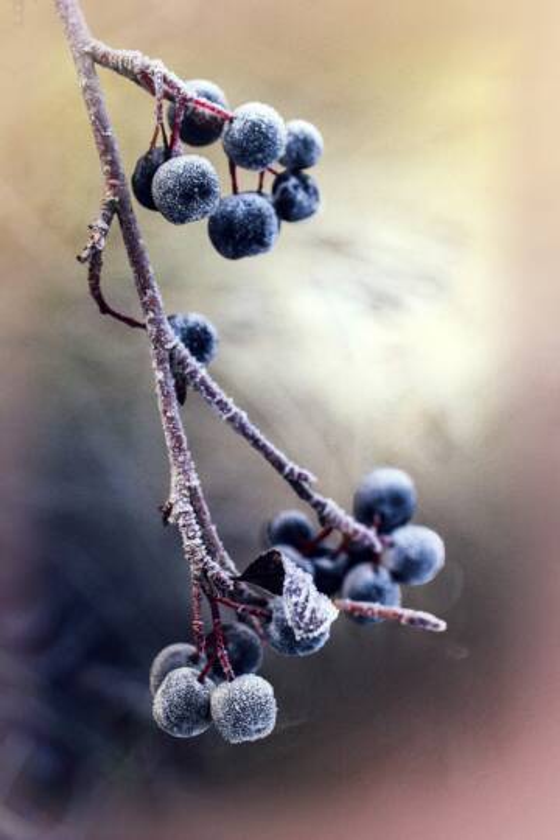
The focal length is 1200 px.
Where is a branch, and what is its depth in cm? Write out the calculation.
Pixel: (391, 615)
Endpoints: (335, 602), (445, 626)
Size in pixels = sqrt((445 - 335)^2 + (626 - 602)^2) = 113 px
True size ≈ 1.4 cm
Depth = focal length * true size / size in pixels = 1200 * 1.4 / 113 = 14.9 cm
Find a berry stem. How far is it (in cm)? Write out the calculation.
Pixel: (220, 638)
Endpoints: (207, 593), (229, 682)
Size in pixels = sqrt((229 - 207)^2 + (682 - 593)^2) = 92 px
True size ≈ 1.1 cm
Depth = focal length * true size / size in pixels = 1200 * 1.1 / 92 = 14.3 cm
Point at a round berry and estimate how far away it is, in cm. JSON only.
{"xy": [243, 226], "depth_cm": 16.7}
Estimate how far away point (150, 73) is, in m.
0.149
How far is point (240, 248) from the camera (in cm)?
16.9
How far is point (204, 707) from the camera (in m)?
0.152
